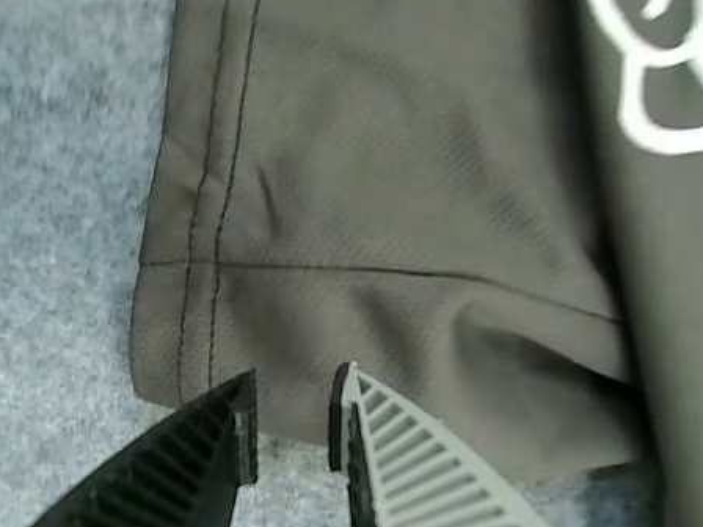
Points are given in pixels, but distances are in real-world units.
distance from point (116,209) to point (462,36) is roughly 3in
From the viewpoint of this photo, the shirt @ (424,193) is 6in away.
The scene depth at point (462,36) is 6in.
The image puts point (102,367) at a depth of 6in.
From the look of it, point (18,96) is 5in from the camera.
The range from the camera to point (421,290) is 6in.
Along the camera's viewing axis, point (116,209) is 6in out.
